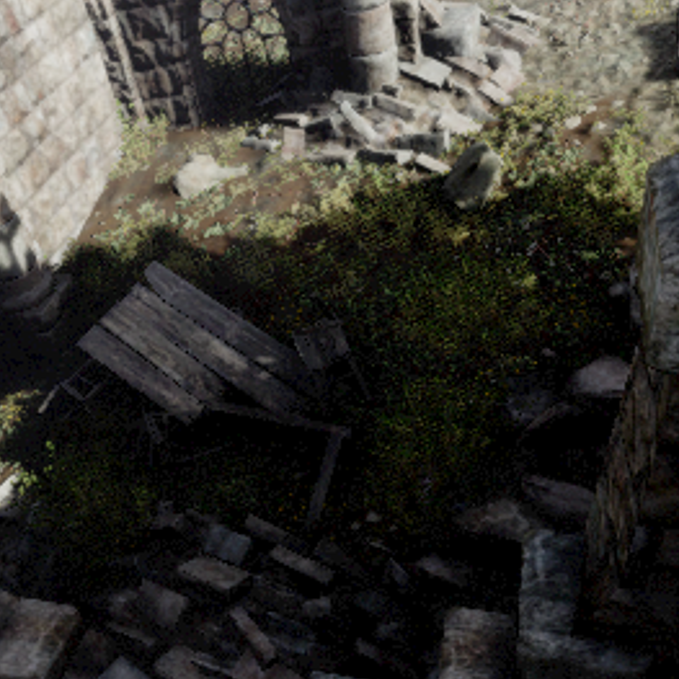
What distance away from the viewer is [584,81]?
1273 centimetres

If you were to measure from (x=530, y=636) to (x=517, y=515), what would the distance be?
118 inches

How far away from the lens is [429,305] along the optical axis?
10373mm

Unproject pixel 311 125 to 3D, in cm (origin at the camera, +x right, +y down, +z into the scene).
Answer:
(-51, -318, 1308)

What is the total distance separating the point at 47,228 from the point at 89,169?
156cm

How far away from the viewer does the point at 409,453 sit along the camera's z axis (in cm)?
813

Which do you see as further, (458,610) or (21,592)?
(21,592)

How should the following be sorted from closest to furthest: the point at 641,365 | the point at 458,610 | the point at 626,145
the point at 641,365 → the point at 458,610 → the point at 626,145

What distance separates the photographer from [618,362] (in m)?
8.84

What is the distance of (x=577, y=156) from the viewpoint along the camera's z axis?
1159 centimetres

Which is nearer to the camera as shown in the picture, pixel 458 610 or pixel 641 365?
pixel 641 365

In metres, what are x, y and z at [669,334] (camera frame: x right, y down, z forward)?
(1.12, 0.01, 3.05)

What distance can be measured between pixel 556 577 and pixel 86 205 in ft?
34.8

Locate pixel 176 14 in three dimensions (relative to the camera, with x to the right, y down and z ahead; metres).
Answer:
(-2.61, -4.98, 13.31)

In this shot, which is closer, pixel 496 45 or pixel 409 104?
pixel 409 104

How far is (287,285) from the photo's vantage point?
436 inches

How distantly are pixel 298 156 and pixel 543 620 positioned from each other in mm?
9761

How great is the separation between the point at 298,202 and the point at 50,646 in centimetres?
729

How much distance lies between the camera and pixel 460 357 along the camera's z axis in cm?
963

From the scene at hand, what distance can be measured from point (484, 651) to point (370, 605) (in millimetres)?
2288

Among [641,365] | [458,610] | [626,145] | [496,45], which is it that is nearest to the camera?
[641,365]

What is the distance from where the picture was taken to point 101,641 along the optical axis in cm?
733

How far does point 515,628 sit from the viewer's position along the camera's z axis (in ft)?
18.3
